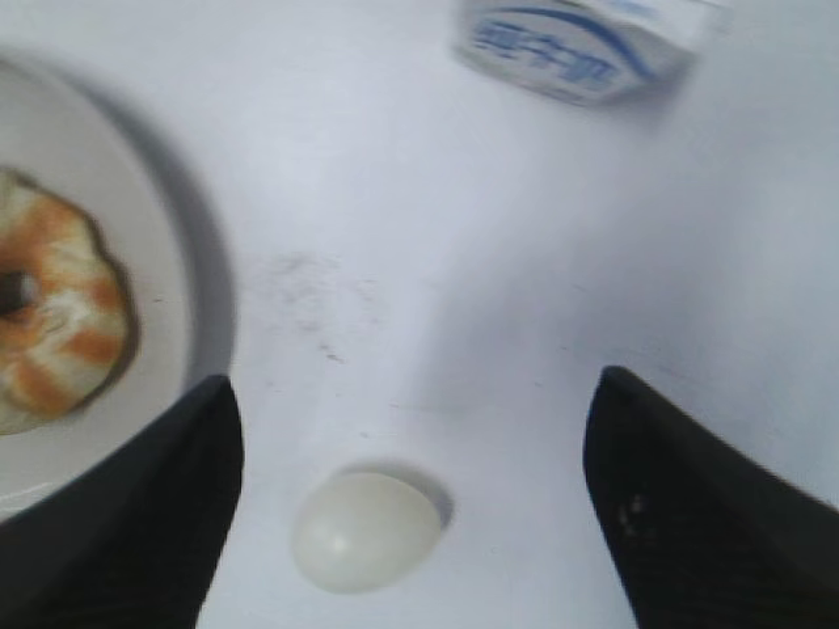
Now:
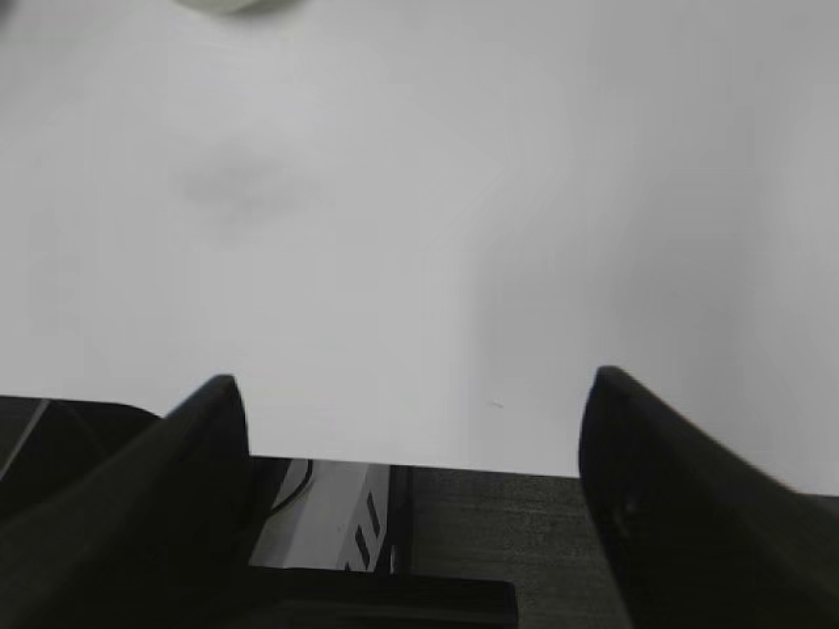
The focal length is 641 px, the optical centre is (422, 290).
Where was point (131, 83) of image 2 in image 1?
[224, 581]
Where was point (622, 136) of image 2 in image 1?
out of view
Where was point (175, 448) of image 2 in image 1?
on the gripper
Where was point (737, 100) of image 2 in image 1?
out of view
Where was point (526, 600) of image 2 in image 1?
out of view
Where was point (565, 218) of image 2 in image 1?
out of view
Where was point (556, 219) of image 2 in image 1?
out of view
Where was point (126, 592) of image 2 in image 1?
on the gripper
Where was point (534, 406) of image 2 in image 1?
out of view
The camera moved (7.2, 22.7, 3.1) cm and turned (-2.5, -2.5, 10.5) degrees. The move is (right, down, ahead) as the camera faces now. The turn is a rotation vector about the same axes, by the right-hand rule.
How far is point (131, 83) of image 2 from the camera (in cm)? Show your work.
In image 1: (224, 581)
Lens distortion: small
Without the rotation = (224, 581) rotated by (2.5, 2.5, -10.5) degrees = (309, 573)
Disparity in y = 573 - 83 = 490 px
Pixels from centre = 573 - 290 = 283 px
Depth = (focal length × move down - pixels from centre × move ahead) / disparity = (641 × 22.7 - 283 × 3.1) / 490 = (14550.7 - 877.3) / 490 = 13673.4 / 490 = 27.9 cm
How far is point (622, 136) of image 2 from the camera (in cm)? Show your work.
In image 1: out of view, so can't triangulate
Depth ≈ 27.4 cm
